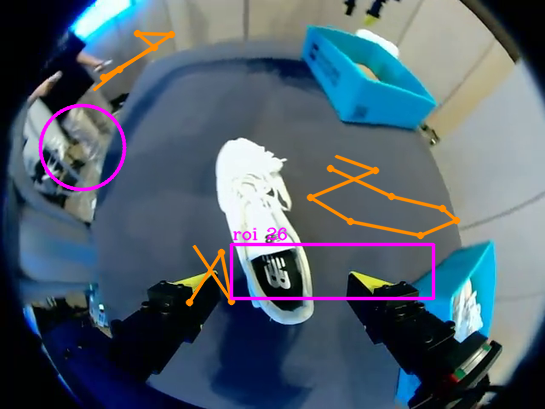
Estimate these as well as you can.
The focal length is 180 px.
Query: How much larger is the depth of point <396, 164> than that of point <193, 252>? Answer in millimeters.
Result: Depth difference is 108 millimetres.
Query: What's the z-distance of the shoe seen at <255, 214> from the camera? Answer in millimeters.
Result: It's 206 millimetres away.
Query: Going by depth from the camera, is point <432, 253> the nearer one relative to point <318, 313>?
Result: no
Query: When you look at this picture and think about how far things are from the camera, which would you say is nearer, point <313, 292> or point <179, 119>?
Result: Point <313, 292> is closest.
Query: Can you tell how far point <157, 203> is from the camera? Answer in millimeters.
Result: Close to 282 millimetres.
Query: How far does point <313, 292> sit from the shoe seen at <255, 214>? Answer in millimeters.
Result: 172 millimetres or so.
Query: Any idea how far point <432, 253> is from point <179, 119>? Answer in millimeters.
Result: roughly 700 millimetres
